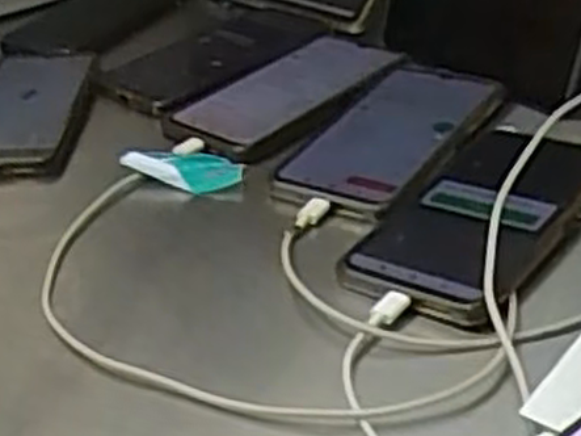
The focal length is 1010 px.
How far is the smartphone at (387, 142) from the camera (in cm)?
60.6
